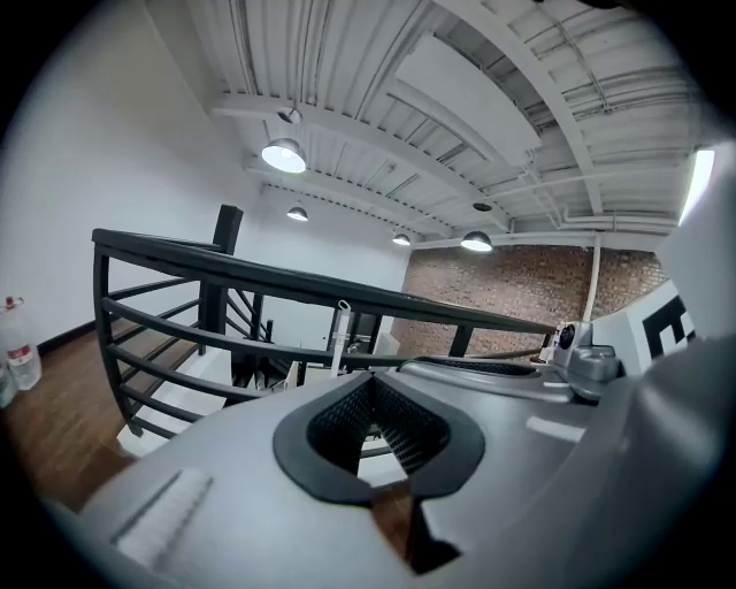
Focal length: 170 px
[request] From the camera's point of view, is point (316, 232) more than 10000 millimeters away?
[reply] no
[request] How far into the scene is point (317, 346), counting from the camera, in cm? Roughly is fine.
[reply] The distance between the lens and point (317, 346) is 574 centimeters.
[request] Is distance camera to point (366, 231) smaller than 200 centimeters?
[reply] no
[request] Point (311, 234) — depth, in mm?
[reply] The z-distance from the camera to point (311, 234) is 5108 millimeters.
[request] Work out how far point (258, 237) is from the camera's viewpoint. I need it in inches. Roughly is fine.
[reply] The camera sees point (258, 237) at a depth of 179 inches.
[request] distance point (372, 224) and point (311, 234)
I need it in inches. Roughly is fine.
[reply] The segment joining point (372, 224) and point (311, 234) has a length of 81 inches.
